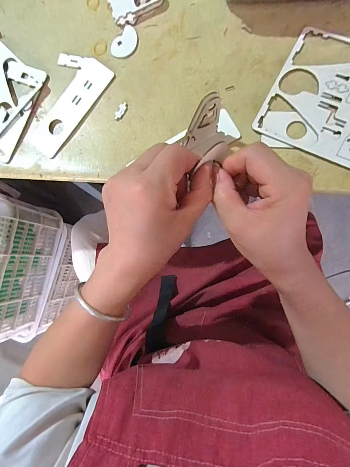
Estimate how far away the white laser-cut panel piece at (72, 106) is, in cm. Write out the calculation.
Edge pixels: (94, 58), (30, 143)
True span ≈ 15.0 cm
Span in pixels = √((94 − 30)² + (143 − 58)²) = 106 px
Focal length ≈ 250 px
Distance from the camera = focal length × true span ÷ span in pixels = 250 × 15.0 ÷ 106 = 35.4 cm
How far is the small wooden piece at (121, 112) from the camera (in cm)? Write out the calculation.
Edge pixels: (126, 102), (115, 120)
True span ≈ 2.9 cm
Span in pixels = √((126 − 115)² + (120 − 102)²) = 21 px
Distance from the camera = focal length × true span ÷ span in pixels = 250 × 2.9 ÷ 21 = 34.5 cm
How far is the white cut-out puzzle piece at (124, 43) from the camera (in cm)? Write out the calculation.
Edge pixels: (135, 30), (113, 57)
True span ≈ 4.8 cm
Span in pixels = √((135 − 113)² + (57 − 30)²) = 35 px
Distance from the camera = focal length × true span ÷ span in pixels = 250 × 4.8 ÷ 35 = 34.3 cm
